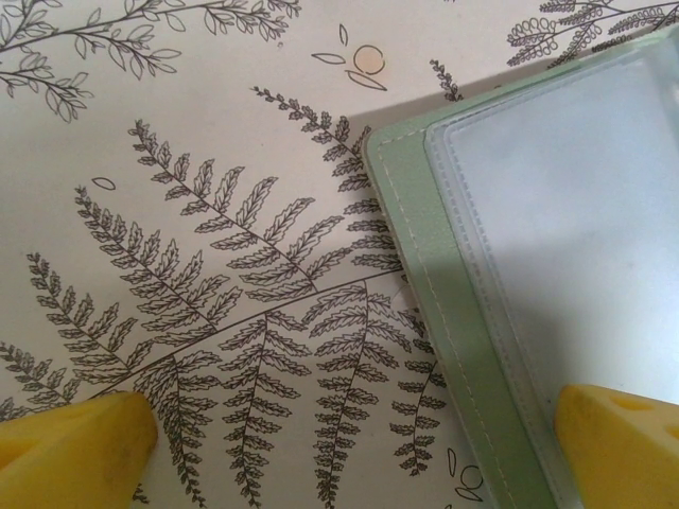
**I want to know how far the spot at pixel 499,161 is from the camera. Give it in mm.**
98 millimeters

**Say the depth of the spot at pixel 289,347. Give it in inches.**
3.8 inches

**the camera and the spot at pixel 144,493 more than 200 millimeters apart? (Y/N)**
N

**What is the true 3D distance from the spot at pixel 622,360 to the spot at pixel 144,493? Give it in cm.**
11.9 centimeters

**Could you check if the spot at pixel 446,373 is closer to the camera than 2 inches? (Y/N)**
N

